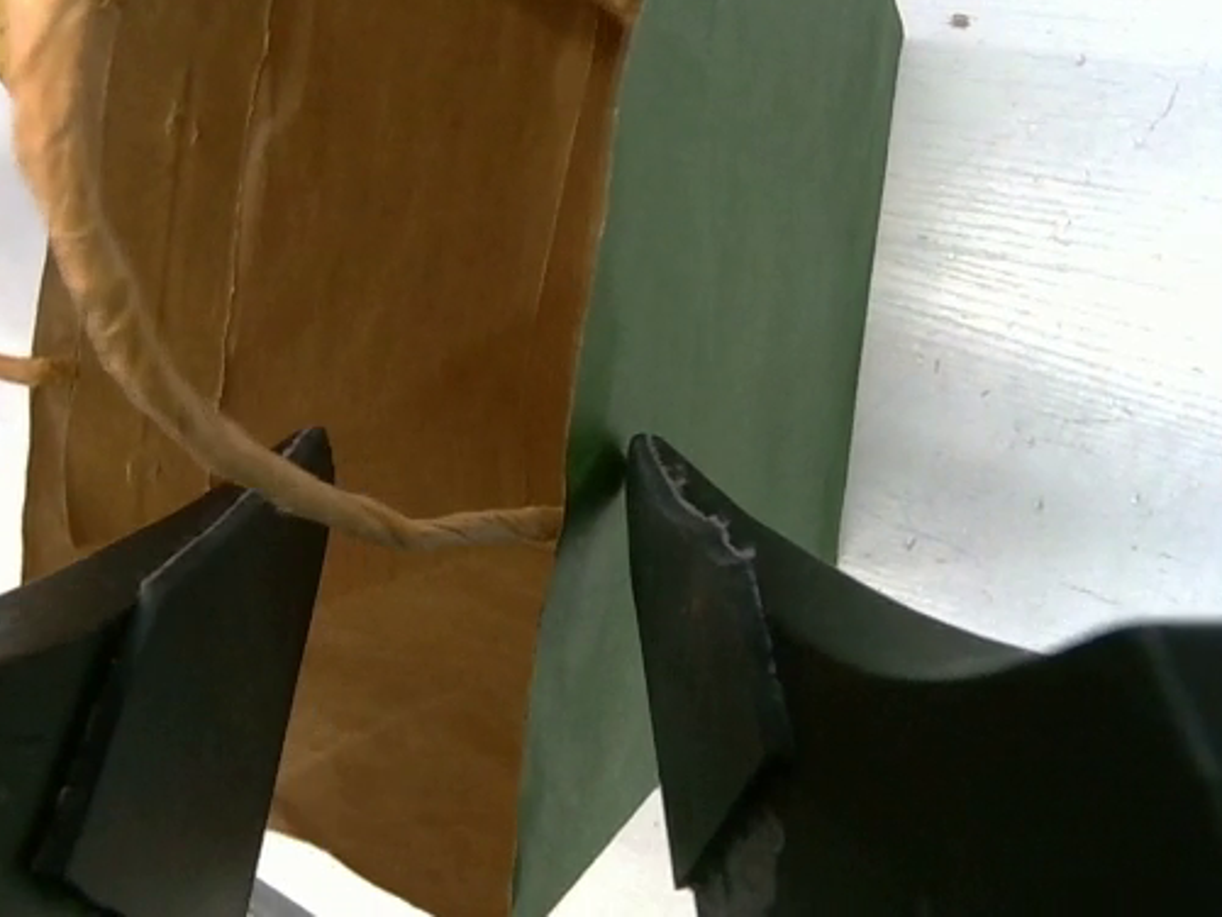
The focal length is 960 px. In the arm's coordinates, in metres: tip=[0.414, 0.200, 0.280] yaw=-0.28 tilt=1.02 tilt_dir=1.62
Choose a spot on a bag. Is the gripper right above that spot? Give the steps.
Bag: pixel (330, 125)
Going straight down, the gripper lands at: (808, 419)
Error right in the picture ≈ -0.075 m
Error up in the picture ≈ 0.075 m
Picture right, in the arm's axes = (cos(yaw), sin(yaw)) = (cos(-0.28), sin(-0.28)) = (0.961, -0.276)
Picture up, in the arm's axes = (-sin(yaw), cos(yaw)) = (0.276, 0.961)
Move = error right · picture right + error up · picture up = -0.075 · (0.961, -0.276) + 0.075 · (0.276, 0.961) = (-0.051, 0.093) m
Goal = tip + move = (0.414, 0.200) + (-0.051, 0.093) = (0.363, 0.293) m
Distance to move = √((-0.051)² + 0.093²) = 0.106 m
Lined up (within 0.02 m)? 0.106 ≥ 0.02, so no
